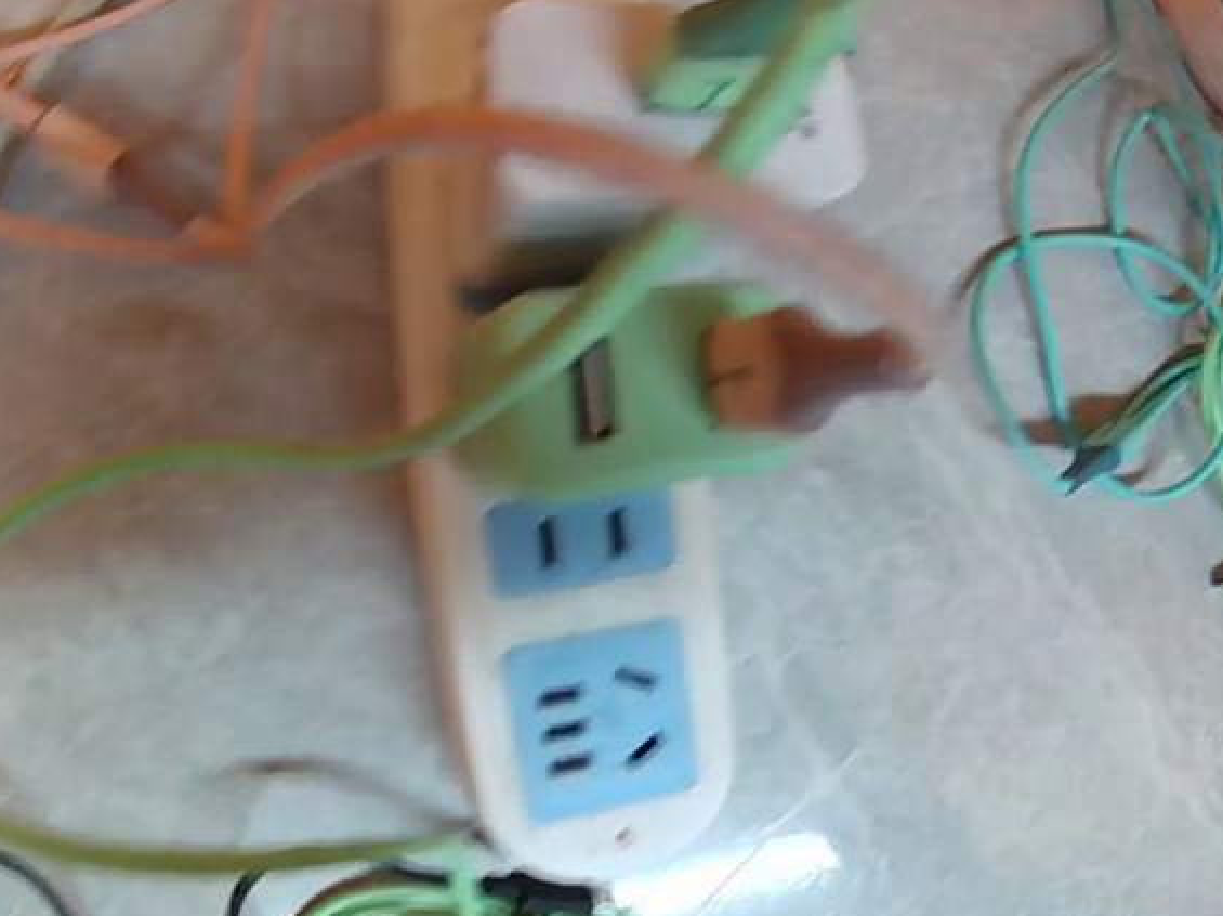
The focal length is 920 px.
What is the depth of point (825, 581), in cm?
20.9
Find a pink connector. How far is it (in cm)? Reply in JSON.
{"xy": [804, 360], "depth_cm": 9.9}
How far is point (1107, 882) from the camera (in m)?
0.260
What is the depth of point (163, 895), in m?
0.156
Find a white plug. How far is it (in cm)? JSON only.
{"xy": [550, 63], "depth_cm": 9.8}
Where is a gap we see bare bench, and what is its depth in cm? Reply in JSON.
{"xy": [1031, 726], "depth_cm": 23.8}
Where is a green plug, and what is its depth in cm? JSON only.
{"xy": [609, 390], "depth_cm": 11.4}
